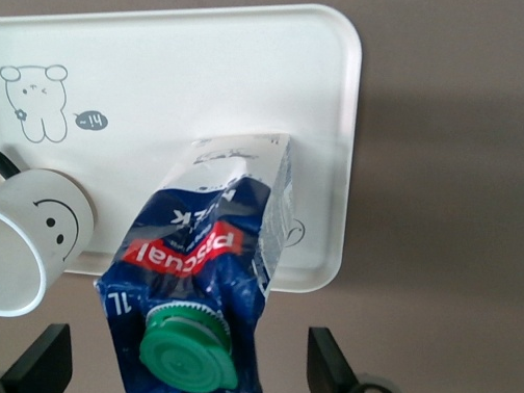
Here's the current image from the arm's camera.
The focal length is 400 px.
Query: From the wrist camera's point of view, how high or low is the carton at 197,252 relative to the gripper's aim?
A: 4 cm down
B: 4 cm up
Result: B
